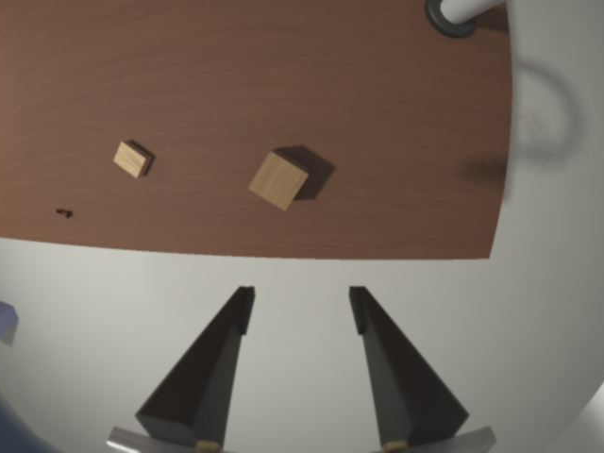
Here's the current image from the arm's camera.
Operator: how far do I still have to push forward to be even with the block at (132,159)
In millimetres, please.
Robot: 309 mm
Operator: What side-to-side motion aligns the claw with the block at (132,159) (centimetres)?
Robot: left: 27.8 cm
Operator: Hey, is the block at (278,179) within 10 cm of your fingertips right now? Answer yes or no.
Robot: no
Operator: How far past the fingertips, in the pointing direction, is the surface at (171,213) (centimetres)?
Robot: 32.3 cm
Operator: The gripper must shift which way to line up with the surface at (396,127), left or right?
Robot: right
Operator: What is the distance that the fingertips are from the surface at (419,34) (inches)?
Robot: 17.5 in
